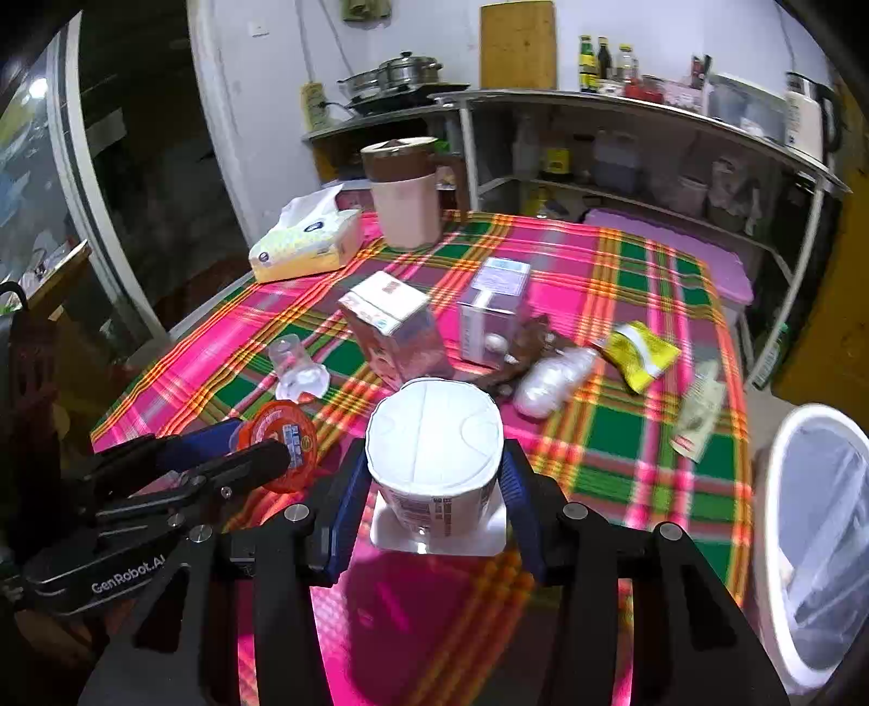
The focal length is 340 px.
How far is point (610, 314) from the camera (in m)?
0.264
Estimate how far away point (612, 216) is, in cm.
89.0
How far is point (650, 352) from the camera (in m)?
0.197
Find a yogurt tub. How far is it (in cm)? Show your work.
Location: (435, 437)
Opposite edges: (365, 445), (498, 467)
Span in the image = √((498 − 365)² + (467 − 445)²) = 135 px
Actual span ≈ 4.4 cm
Distance from the camera = focal length × actual span ÷ span in the image = 340 × 4.4 ÷ 135 = 11.1 cm
